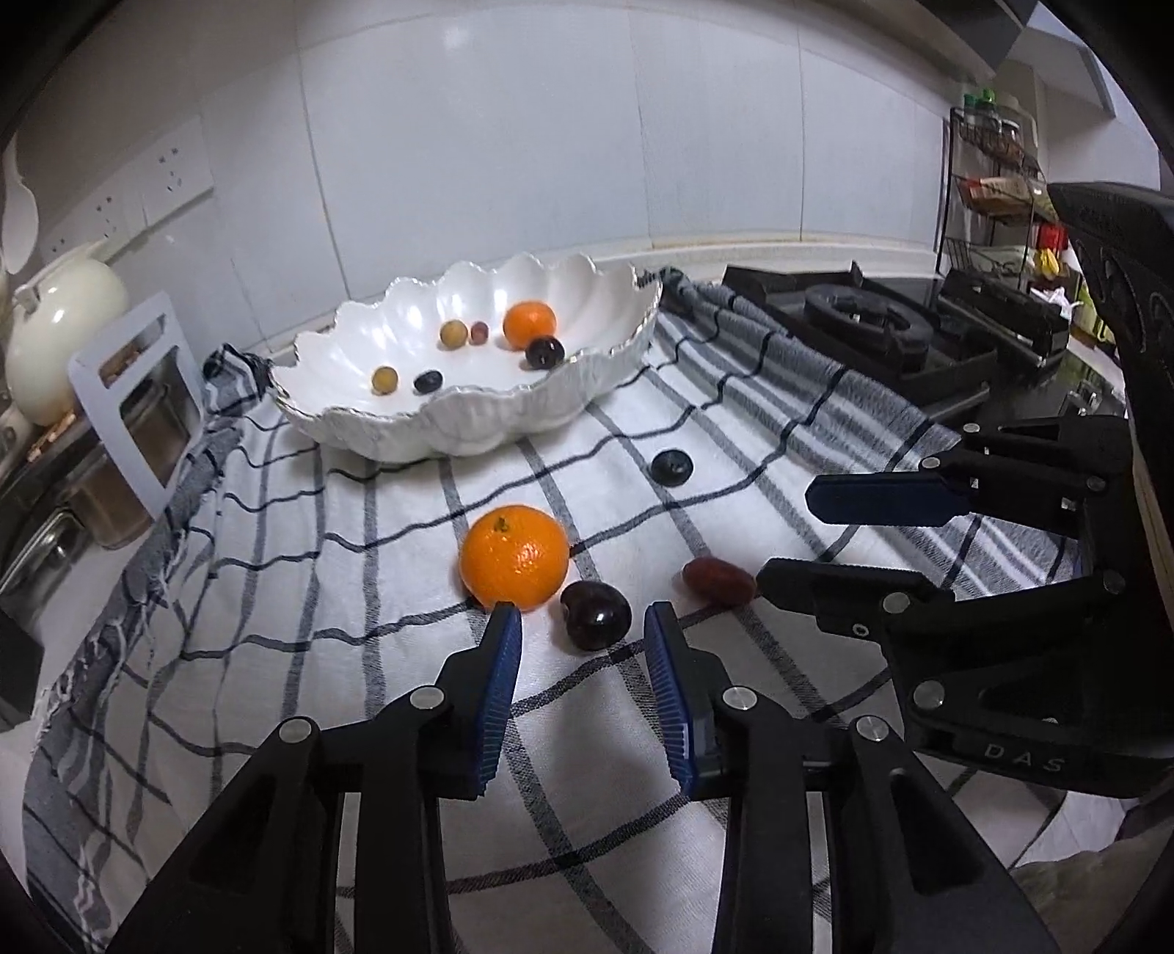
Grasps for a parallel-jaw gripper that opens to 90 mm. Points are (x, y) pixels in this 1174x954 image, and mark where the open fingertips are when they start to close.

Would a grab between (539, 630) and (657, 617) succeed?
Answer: Yes

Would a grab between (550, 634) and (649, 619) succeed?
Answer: Yes

